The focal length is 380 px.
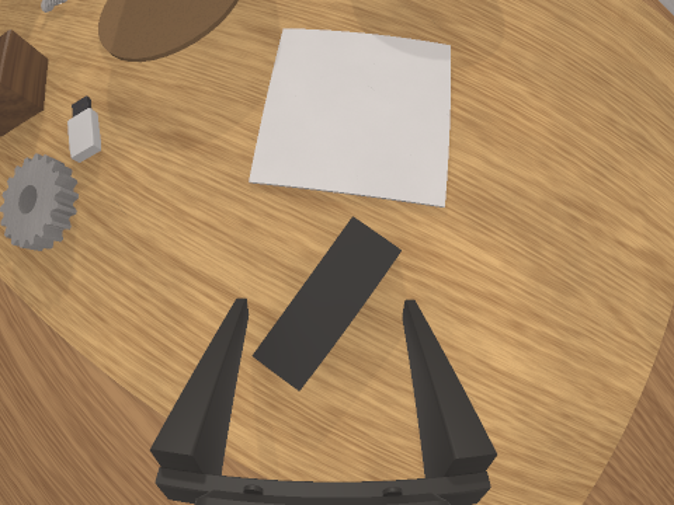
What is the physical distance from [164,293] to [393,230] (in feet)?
0.36

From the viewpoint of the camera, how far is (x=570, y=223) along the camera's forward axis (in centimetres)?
16.3

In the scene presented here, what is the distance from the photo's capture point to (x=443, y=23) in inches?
7.02

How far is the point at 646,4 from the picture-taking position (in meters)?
0.18

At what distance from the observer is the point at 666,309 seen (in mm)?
155

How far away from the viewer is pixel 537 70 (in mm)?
173

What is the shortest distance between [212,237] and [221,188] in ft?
0.08

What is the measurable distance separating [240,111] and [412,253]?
0.11 metres

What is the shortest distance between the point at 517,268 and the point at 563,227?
33mm

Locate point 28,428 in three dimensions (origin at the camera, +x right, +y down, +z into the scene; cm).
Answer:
(-18.6, 10.9, 16.3)

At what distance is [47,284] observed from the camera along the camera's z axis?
0.17 metres

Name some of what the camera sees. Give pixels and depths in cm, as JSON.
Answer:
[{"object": "gear", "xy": [47, 208], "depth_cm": 15.8}, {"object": "tile", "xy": [357, 117], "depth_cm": 17.1}, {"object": "plug", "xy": [83, 131], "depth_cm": 17.1}, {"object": "bolt", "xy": [51, 4], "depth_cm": 19.1}, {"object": "block", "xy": [326, 303], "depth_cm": 15.0}]

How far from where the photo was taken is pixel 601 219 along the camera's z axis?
163 millimetres

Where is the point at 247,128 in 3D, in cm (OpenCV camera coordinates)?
(-4.3, -6.0, 17.5)

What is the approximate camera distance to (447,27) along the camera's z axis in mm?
178
